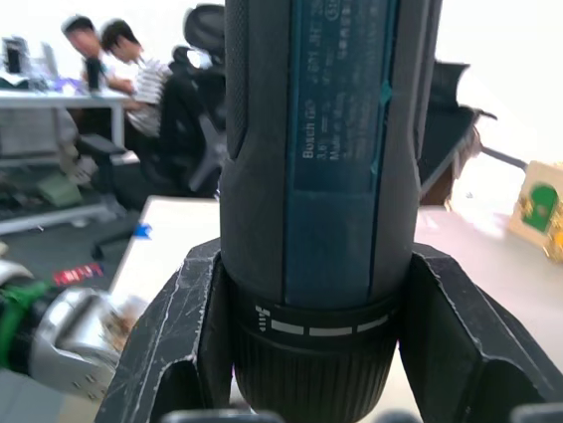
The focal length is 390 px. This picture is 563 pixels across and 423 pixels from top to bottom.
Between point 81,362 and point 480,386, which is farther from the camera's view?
point 81,362

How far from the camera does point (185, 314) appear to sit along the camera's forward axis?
2.48 inches

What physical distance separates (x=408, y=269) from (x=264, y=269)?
29mm

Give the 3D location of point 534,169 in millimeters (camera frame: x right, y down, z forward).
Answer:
(411, -68, 627)

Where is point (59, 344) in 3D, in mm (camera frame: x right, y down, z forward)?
(-126, 76, 223)

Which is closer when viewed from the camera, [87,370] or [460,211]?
[87,370]

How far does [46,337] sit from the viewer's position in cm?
22.1

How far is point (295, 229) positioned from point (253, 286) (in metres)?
0.01

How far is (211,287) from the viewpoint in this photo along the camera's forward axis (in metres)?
0.07

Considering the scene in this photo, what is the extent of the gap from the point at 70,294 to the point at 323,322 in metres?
0.22

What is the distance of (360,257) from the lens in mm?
66

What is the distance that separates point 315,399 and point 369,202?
4.2cm

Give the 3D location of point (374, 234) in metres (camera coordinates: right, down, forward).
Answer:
(0.015, 0.004, 0.065)

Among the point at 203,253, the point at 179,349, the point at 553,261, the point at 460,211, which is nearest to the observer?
the point at 179,349

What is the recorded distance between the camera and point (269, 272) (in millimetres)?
68

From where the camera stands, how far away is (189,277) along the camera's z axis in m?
0.07

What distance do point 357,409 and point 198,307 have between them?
0.147ft

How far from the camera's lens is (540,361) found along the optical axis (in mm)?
57

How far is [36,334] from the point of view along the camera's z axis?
22.5 centimetres

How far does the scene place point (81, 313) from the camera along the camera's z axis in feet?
0.77

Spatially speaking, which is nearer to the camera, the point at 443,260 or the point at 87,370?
the point at 443,260

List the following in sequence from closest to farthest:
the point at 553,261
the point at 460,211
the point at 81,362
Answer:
the point at 81,362 < the point at 553,261 < the point at 460,211
